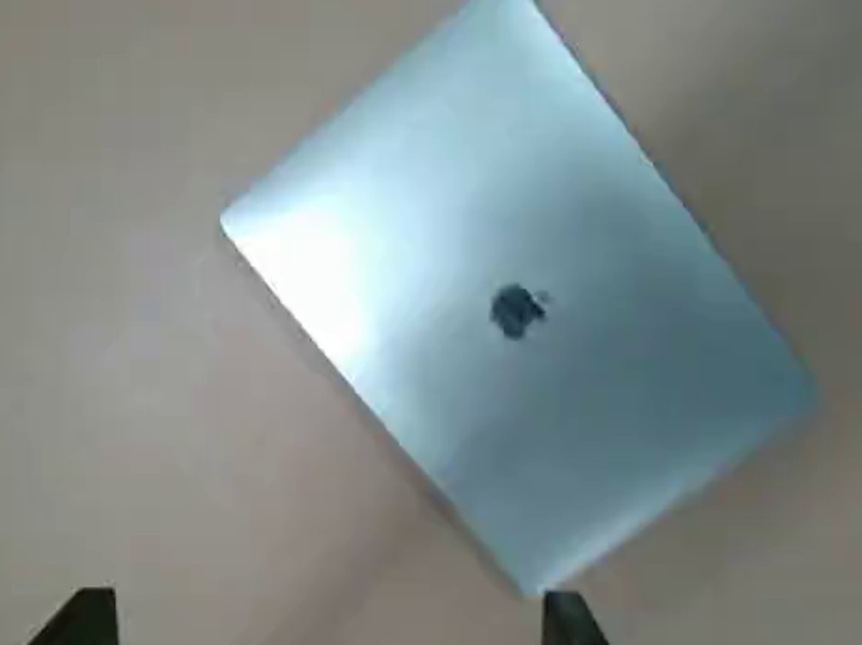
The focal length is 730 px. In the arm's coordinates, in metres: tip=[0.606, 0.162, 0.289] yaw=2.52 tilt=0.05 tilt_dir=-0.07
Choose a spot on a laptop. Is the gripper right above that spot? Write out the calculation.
Laptop: pixel (519, 282)
Going straight down, the gripper lands at: (388, 377)
Error right in the picture ≈ 0.076 m
Error up in the picture ≈ 0.057 m
Picture right, in the arm's axes = (cos(yaw), sin(yaw)) = (cos(2.52), sin(2.52)) = (-0.813, 0.582)
Picture up, in the arm's axes = (-sin(yaw), cos(yaw)) = (-0.582, -0.813)
Move = error right × picture right + error up × picture up = 0.076 × (-0.813, 0.582) + 0.057 × (-0.582, -0.813) = (-0.095, -0.002) m
Target = tip + move = (0.606, 0.162) + (-0.095, -0.002) = (0.511, 0.160) m
Length of the move = √((-0.095)² + (-0.002)²) = 0.095 m
Lined up (within 0.02 m)? 0.095 ≥ 0.02, so no
